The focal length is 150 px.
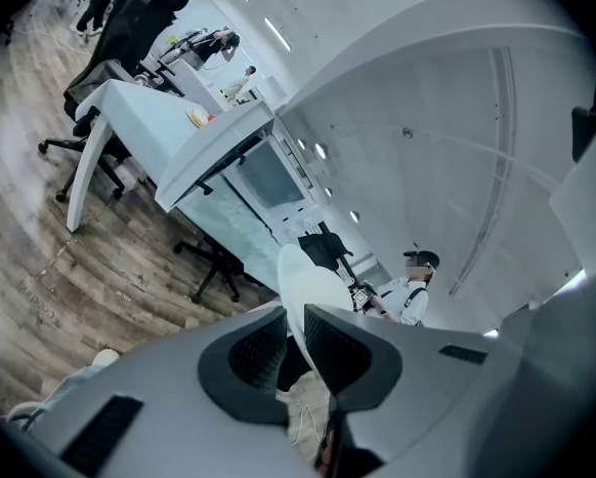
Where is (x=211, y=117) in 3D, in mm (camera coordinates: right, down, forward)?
(-488, -691, 668)

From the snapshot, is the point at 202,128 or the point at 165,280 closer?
the point at 202,128

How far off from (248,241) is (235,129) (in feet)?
1.318

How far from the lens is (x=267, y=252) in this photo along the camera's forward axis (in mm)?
595

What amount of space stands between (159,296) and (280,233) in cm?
86.3

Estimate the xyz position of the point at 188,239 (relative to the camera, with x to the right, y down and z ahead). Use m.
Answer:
(-0.972, 0.009, 1.209)

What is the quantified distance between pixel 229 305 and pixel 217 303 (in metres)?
0.142

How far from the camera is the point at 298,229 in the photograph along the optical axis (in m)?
0.706

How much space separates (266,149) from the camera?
20.89 inches

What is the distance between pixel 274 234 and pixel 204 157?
1.776 ft

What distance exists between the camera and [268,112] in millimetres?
179

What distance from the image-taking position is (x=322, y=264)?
1243 millimetres

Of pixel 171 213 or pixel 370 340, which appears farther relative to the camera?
pixel 171 213

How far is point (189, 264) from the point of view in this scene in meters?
1.094

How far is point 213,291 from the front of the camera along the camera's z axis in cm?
117.7

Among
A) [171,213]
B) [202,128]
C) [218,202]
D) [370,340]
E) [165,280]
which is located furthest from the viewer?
[171,213]

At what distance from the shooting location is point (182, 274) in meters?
0.983

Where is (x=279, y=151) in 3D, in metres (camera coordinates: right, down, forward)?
(-0.068, -0.322, 0.519)

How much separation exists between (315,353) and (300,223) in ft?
2.031

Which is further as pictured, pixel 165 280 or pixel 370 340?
pixel 165 280

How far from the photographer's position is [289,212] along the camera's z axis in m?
0.698

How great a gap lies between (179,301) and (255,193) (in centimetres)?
89.7

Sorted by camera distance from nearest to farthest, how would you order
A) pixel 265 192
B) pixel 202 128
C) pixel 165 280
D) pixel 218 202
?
pixel 202 128
pixel 218 202
pixel 265 192
pixel 165 280
